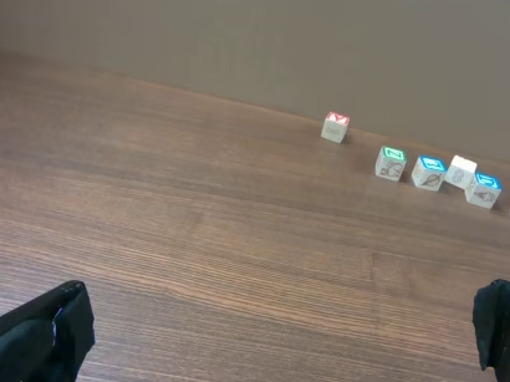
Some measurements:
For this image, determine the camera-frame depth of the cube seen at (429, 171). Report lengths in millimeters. Approx. 498 mm
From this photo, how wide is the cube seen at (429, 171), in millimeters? Approx. 37 mm
